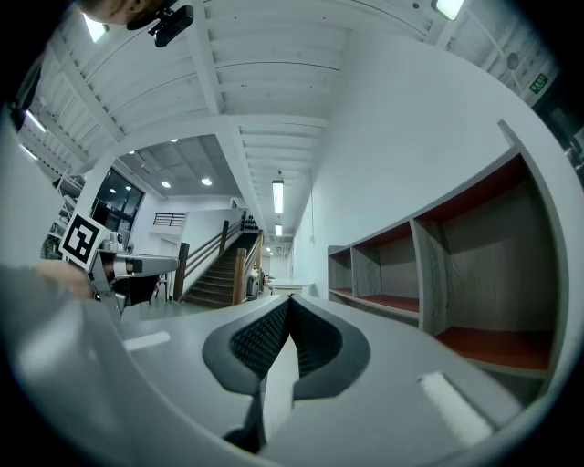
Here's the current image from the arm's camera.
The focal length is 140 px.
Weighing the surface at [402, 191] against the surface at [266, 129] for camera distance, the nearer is the surface at [402, 191].
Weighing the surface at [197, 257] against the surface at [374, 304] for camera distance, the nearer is the surface at [374, 304].
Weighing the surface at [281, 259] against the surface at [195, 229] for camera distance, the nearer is the surface at [195, 229].
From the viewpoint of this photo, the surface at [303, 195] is 9.5 feet away.
